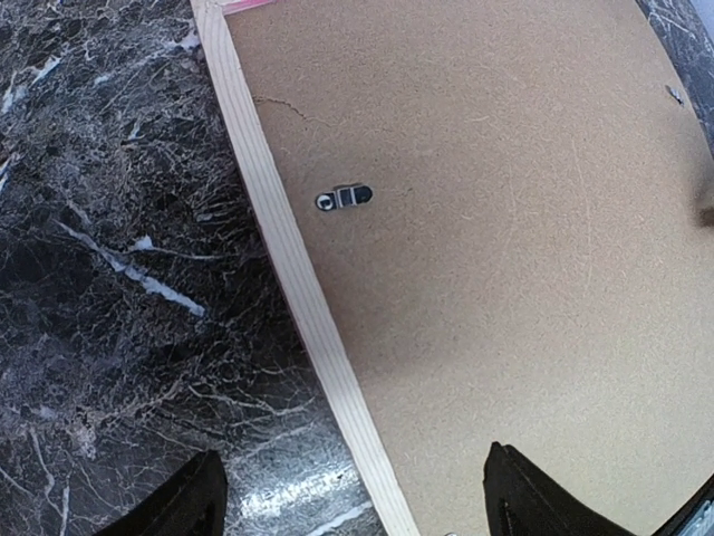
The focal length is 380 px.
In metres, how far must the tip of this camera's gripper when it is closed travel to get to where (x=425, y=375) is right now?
0.075

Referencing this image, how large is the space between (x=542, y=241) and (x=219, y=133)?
0.164 meters

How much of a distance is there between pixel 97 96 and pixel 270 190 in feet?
0.358

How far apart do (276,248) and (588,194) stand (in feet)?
0.564

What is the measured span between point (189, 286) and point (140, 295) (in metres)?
0.023

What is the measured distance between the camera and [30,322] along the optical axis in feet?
0.454

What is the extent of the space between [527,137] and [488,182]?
0.037 meters

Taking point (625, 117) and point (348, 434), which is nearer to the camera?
point (348, 434)

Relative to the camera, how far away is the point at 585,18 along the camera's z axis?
201 millimetres

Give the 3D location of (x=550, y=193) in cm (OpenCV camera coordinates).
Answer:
(10.5, -3.9, 17.7)

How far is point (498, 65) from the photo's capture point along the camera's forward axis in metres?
0.174

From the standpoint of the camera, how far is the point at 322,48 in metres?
0.161

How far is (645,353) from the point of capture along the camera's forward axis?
0.621 feet

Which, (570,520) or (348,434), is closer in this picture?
(570,520)

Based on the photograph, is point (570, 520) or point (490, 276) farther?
point (490, 276)

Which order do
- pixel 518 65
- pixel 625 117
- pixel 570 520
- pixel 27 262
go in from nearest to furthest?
pixel 570 520 → pixel 27 262 → pixel 518 65 → pixel 625 117

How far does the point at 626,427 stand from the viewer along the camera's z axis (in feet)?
0.603

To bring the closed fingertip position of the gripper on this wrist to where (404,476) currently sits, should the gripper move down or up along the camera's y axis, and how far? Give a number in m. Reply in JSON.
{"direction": "down", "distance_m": 0.041}

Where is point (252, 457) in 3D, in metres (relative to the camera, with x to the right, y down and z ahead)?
(-0.043, 0.086, 0.157)

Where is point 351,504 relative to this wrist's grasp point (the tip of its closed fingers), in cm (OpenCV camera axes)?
(0.0, 6.2, 7.3)

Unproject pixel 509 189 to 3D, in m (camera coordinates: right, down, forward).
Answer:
(0.078, -0.038, 0.170)

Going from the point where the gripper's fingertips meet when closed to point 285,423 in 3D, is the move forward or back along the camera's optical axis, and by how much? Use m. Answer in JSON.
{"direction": "forward", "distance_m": 0.069}

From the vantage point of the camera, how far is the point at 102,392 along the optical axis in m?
0.144

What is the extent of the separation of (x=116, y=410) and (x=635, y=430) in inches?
11.78

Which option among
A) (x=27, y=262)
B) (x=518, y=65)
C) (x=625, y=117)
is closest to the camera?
(x=27, y=262)

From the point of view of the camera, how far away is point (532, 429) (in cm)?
17.0

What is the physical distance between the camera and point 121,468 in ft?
0.468
